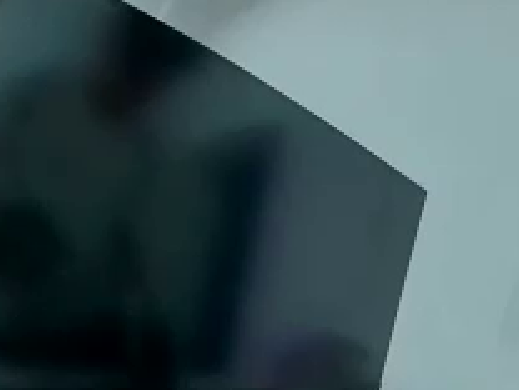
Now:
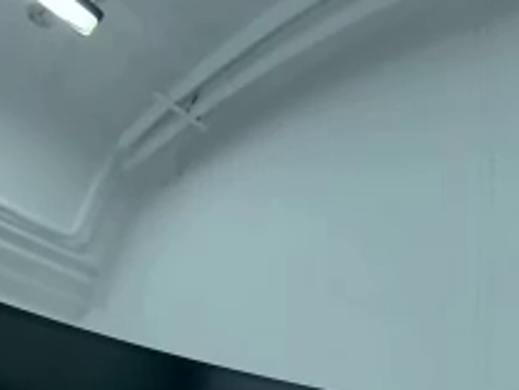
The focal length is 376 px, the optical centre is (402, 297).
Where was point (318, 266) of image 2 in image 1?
[391, 93]
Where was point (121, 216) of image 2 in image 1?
hidden
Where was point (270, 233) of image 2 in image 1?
[344, 59]
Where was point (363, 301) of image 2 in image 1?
[432, 130]
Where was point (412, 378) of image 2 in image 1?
[470, 210]
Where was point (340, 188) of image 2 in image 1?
[424, 19]
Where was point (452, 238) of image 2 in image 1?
out of view
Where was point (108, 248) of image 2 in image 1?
hidden
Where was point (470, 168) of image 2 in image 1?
out of view
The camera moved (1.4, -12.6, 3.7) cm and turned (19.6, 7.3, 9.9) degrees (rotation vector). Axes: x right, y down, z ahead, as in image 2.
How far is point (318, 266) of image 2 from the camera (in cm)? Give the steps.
Match in image 1: (391, 93)
Lens distortion: too large to triangulate
Depth ≈ 139.1 cm
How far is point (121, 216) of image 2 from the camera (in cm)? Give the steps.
Match in image 1: hidden, so can't triangulate
Depth ≈ 270.4 cm
